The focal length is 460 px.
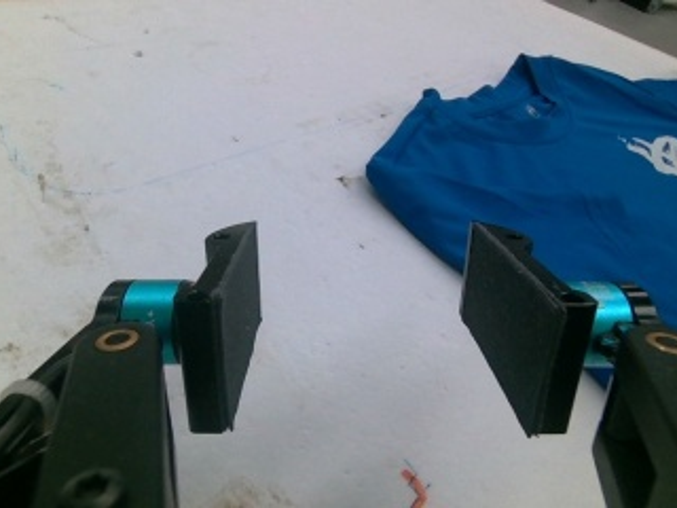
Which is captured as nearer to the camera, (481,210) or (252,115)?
(481,210)

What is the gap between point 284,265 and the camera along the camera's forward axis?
174 mm

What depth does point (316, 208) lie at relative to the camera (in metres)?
0.20

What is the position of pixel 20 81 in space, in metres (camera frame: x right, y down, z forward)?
(-0.161, -0.087, 0.224)

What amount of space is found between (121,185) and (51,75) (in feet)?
0.33

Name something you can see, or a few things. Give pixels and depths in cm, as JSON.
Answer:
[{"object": "blue T-shirt", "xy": [616, 178], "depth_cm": 27.6}, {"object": "white mat", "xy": [87, 138], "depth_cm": 20.3}]

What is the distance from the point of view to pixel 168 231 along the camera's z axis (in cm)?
17.4

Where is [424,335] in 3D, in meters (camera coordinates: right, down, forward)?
(0.030, 0.029, 0.165)

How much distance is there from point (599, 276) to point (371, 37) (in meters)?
0.26

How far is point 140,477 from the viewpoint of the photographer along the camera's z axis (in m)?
0.05

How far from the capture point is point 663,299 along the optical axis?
0.663 feet

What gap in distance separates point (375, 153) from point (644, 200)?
15.8 cm

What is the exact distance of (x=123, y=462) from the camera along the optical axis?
0.156 feet

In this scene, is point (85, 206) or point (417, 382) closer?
point (417, 382)

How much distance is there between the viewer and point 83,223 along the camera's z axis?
168 millimetres

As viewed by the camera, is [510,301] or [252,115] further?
[252,115]

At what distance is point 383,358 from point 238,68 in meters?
0.21

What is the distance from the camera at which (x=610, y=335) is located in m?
0.08
